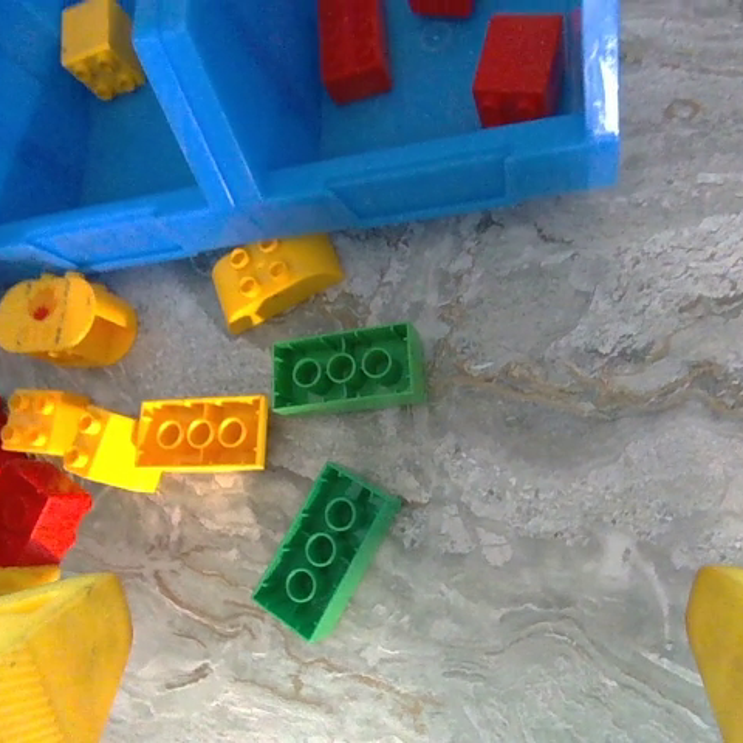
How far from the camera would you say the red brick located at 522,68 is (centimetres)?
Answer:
Depth: 25.4 centimetres.
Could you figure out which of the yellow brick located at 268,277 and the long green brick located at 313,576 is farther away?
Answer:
The yellow brick is further away.
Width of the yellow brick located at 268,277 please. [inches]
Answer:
Around 1.3 inches, I'd say.
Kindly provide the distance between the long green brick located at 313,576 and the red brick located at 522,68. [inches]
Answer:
approx 8.9 inches
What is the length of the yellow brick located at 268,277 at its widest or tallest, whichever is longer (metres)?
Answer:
It's 0.059 metres long.
